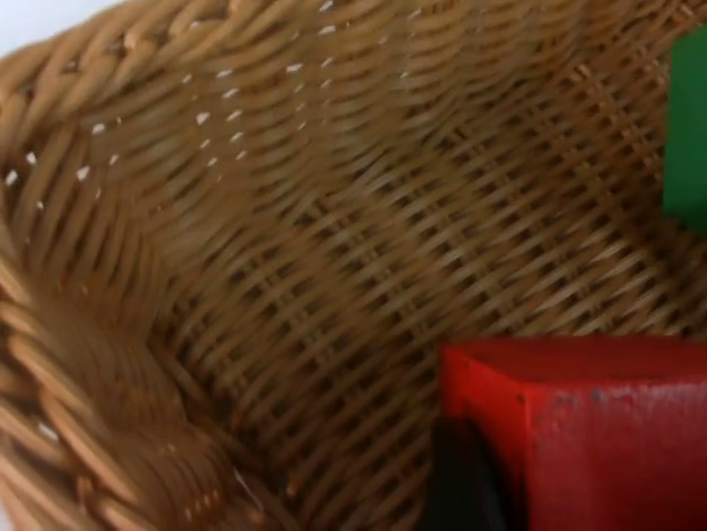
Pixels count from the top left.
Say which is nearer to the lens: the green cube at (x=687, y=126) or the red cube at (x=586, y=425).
The red cube.
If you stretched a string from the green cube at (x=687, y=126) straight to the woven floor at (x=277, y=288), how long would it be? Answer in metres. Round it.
Around 0.10 m.
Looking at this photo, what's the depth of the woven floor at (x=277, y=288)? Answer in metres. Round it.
Around 0.16 m.
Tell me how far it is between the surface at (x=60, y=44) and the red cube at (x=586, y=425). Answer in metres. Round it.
Around 0.10 m.
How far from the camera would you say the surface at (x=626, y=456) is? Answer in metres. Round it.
Around 0.10 m.
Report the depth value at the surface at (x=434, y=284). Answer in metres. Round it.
Around 0.17 m.
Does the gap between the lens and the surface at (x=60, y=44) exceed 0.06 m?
Yes.
